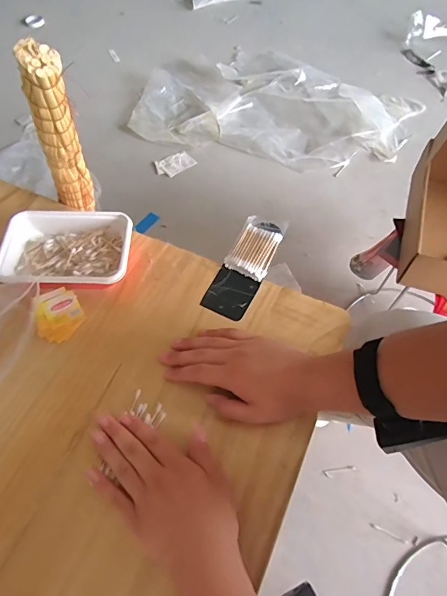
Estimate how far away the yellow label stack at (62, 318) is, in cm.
52.0
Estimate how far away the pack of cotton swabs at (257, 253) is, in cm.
57.5
